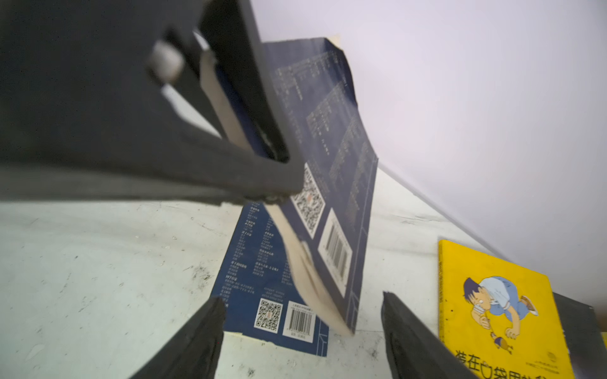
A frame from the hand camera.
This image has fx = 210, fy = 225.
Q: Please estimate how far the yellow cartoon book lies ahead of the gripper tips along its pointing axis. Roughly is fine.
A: 10 cm
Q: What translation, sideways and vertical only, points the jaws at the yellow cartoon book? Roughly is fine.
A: Right by 26 cm, down by 20 cm
